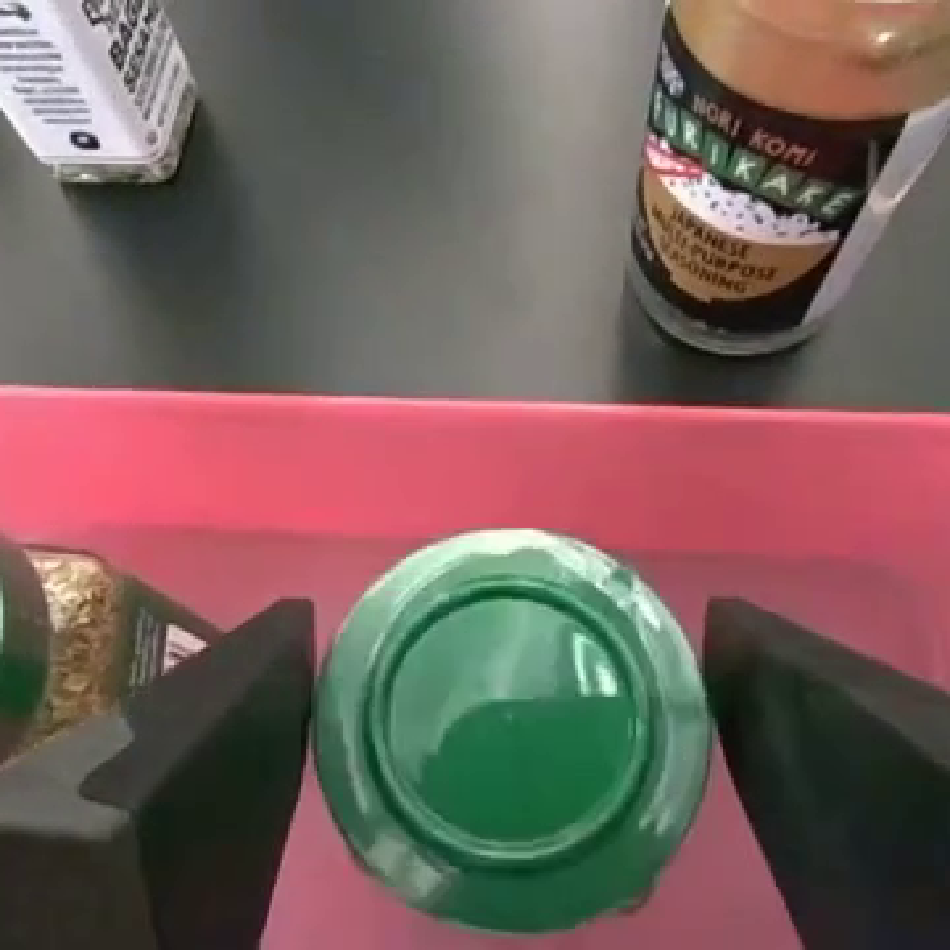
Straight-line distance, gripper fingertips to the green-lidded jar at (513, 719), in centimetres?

I estimate 2.3 cm.

